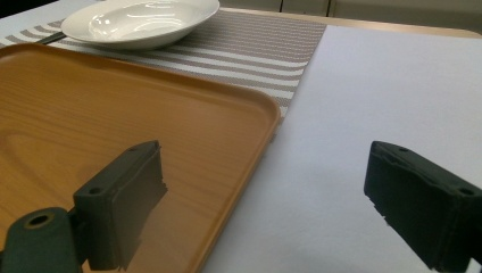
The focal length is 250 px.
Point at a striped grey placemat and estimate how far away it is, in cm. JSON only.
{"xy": [248, 50], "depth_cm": 30.9}
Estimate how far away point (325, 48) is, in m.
0.313
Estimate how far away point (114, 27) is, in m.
0.370
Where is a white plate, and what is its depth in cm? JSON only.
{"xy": [117, 24], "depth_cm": 37.7}
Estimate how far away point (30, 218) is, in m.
0.061
